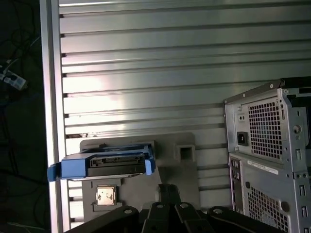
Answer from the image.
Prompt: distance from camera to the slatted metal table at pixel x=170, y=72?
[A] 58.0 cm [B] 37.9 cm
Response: B

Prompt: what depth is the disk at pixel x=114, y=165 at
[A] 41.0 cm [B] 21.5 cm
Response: B

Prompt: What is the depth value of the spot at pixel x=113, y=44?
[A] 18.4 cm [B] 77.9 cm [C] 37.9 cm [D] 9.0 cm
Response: C

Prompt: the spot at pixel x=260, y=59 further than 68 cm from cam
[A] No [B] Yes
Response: A

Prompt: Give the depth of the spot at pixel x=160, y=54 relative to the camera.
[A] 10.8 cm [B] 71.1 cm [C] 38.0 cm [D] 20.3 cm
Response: C

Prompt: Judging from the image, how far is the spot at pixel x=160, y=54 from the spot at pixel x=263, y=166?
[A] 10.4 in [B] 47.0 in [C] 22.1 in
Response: A

